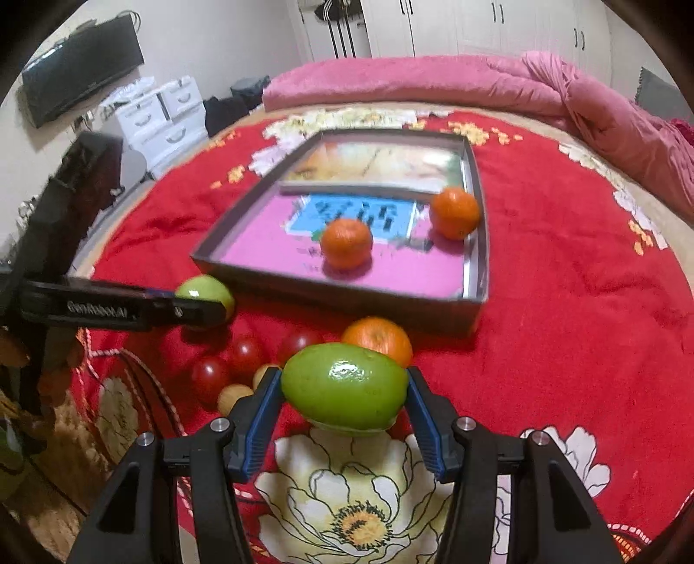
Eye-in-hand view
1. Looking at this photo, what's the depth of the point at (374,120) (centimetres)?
41.3
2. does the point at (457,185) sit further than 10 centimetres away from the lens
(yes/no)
yes
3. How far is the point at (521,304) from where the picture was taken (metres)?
0.157
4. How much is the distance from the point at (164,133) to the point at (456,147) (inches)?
57.5
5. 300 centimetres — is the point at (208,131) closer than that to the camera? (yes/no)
yes
